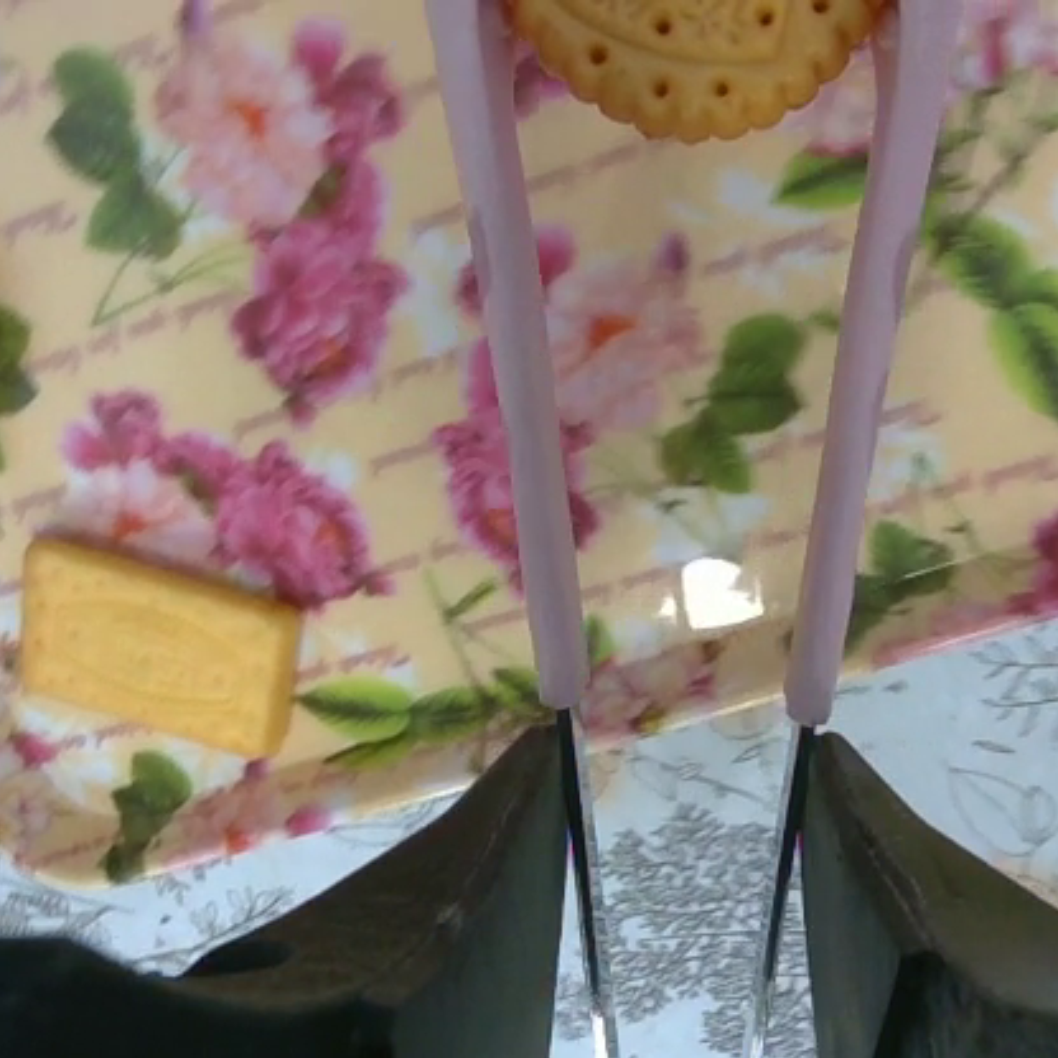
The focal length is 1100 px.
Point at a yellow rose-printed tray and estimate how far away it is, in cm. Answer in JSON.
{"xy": [169, 158], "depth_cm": 19.8}
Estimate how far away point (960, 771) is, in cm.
23.1
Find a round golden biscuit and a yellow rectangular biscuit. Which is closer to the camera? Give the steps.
Round golden biscuit: pixel (693, 69), depth ≈ 12.2 cm
Yellow rectangular biscuit: pixel (161, 647), depth ≈ 22.3 cm
Comparison: 12.2 < 22.3
Closer: round golden biscuit
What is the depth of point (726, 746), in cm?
23.4
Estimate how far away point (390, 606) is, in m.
0.225
